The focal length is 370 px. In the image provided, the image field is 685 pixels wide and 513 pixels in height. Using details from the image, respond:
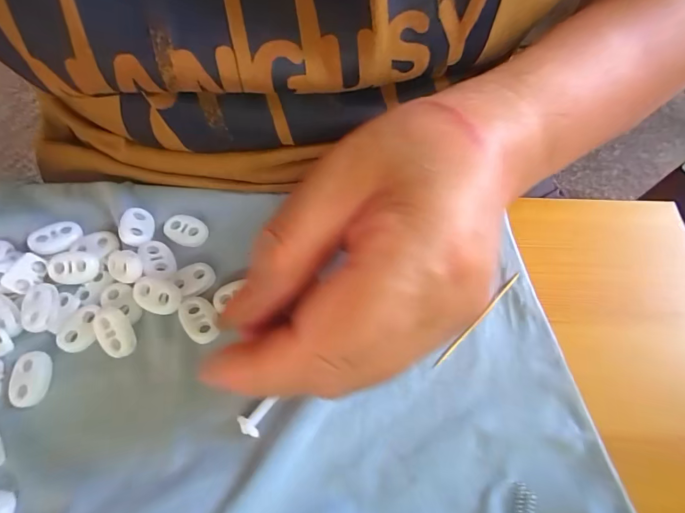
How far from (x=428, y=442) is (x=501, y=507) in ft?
0.110

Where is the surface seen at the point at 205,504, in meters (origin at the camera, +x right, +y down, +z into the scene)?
(-0.050, 0.090, 0.131)

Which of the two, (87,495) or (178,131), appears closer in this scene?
(87,495)

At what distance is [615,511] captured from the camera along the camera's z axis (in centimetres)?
13.4

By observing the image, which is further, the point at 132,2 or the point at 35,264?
the point at 35,264

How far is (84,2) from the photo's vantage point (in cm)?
12.8

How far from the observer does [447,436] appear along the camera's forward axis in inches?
5.81

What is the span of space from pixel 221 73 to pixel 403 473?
0.555 ft

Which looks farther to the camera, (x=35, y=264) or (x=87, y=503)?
(x=35, y=264)

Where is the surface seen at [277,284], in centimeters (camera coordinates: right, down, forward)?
(-1.8, 0.8, 10.3)

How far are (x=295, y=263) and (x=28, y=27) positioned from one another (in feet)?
0.416

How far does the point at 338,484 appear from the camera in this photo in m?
0.139

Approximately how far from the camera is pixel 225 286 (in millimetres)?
171

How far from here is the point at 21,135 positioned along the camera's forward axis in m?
0.947

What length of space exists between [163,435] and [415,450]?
102mm

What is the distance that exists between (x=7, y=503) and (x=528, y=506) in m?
0.192

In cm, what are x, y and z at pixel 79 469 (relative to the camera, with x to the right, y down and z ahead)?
(-10.2, 8.3, 14.0)

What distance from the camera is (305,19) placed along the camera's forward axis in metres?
0.144

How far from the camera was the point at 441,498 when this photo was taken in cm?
13.8

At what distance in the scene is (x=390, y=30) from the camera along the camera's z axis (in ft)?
0.480

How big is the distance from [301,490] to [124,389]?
3.39 inches
